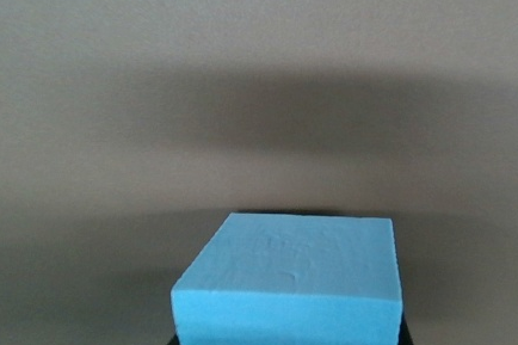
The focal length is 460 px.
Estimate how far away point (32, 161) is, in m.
0.170
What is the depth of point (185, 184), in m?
0.180
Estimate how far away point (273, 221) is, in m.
0.170
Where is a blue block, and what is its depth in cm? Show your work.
Location: (289, 300)
Edges: (176, 325), (399, 325)
Apparent size = 399 - 176 = 223 px
Physical size ≈ 6.1 cm
Depth = focal length * physical size / apparent size = 460 * 6.1 / 223 = 12.6 cm
